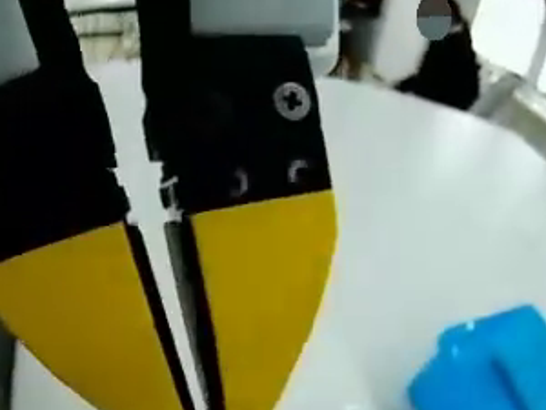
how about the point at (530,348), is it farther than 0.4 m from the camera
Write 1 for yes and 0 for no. 0
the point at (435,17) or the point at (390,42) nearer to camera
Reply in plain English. Looks like the point at (435,17).
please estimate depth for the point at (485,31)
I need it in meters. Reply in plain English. Roughly 4.13 m from the viewpoint.
